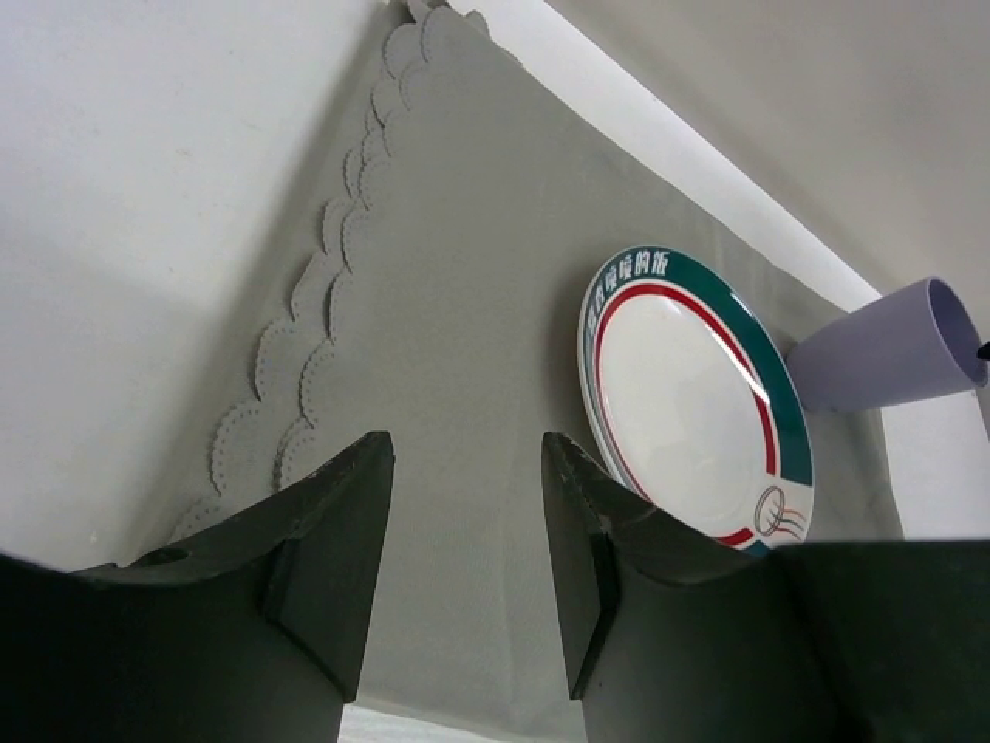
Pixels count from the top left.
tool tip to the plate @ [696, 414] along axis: 13.1 centimeters
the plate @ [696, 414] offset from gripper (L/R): 12.5 centimeters right
